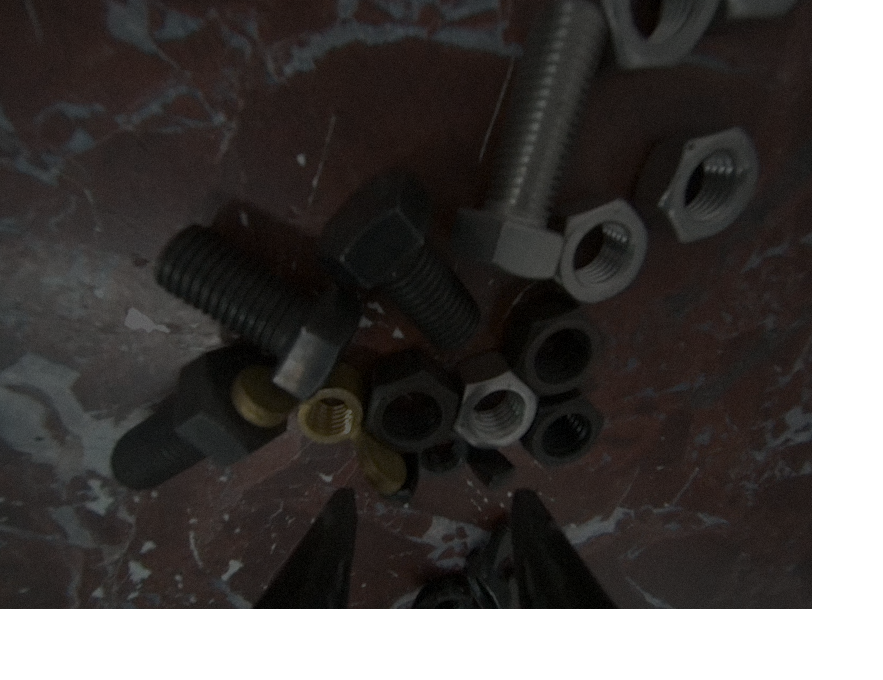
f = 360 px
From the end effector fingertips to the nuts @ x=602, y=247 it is 3 inches.
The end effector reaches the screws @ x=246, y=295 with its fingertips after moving 1 inch left, 2 inches up and 0 inches forward.
